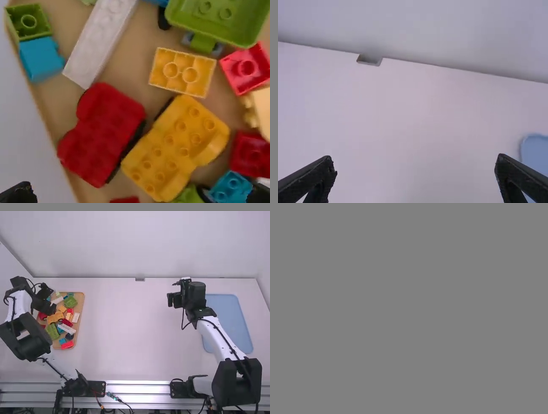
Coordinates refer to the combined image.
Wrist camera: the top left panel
(1) The yellow brick near 182,72 — how wide is it in reality, in cm?
Solution: 3.3 centimeters
(2) What's farther from the viewpoint: the white brick near 101,34 or the small red brick near 248,68?
Solution: the white brick
(3) Give me a length estimate for the yellow brick near 182,72. Answer in cm.
Solution: 4.9 centimeters
(4) How much is the distance from the yellow brick near 182,72 to the white brick near 101,34, in cm?
Solution: 8.2 centimeters
